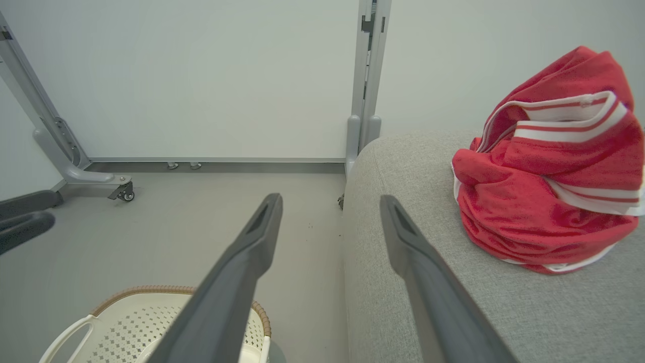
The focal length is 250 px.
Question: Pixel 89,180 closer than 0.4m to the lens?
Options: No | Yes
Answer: No

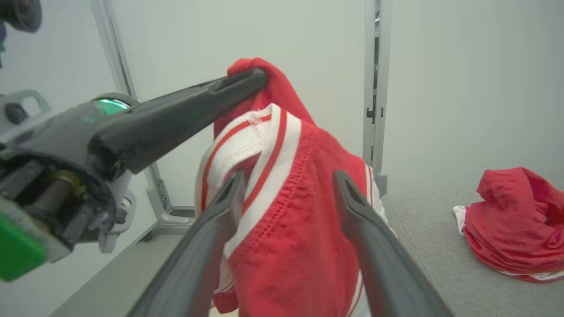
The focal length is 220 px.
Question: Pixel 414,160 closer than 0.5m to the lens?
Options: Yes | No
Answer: No

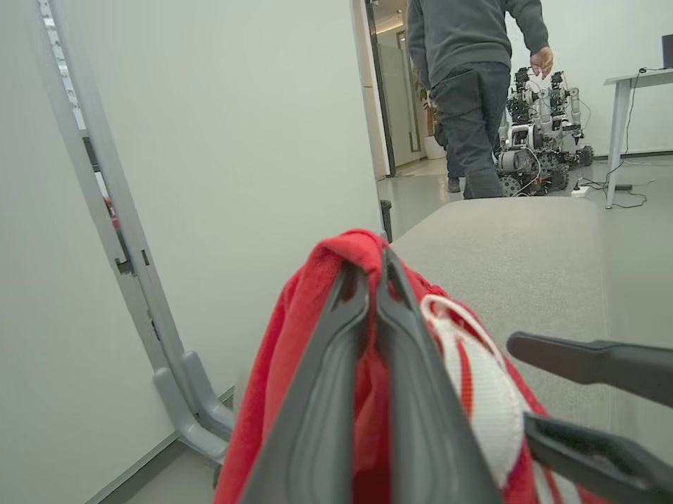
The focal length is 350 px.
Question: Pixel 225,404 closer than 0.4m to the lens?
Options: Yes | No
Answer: No

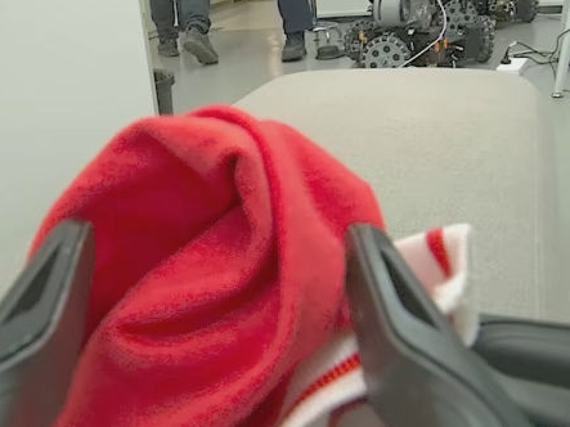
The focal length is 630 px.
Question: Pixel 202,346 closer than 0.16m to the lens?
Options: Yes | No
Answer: Yes

